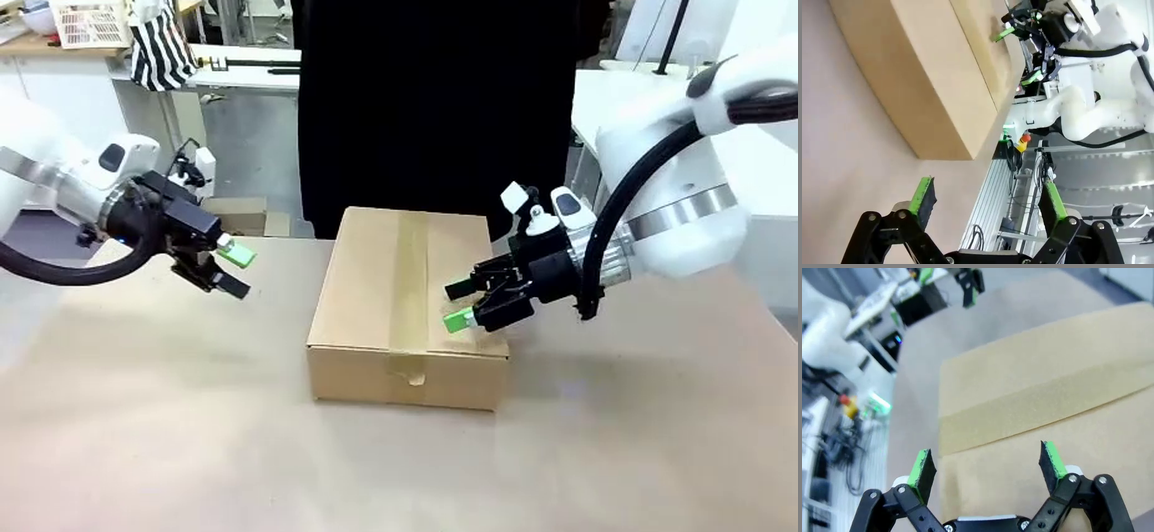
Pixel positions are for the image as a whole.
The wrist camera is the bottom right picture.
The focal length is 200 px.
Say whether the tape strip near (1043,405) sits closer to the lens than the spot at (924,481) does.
no

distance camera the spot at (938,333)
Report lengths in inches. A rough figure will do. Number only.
22

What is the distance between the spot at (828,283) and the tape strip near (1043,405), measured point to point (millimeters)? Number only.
4892

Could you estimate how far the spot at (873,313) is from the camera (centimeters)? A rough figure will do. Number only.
130

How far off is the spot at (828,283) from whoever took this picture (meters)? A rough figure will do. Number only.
2.79

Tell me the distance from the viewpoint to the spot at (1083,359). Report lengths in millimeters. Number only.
195

